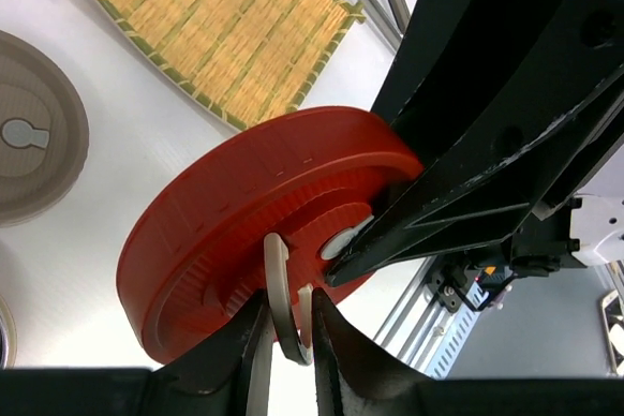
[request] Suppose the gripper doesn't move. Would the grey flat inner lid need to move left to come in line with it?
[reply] no
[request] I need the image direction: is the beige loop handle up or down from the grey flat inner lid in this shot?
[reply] down
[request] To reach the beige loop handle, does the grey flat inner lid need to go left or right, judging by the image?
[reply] right
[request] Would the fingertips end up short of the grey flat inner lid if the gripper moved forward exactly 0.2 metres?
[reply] no
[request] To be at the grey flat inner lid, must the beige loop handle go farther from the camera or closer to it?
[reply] farther
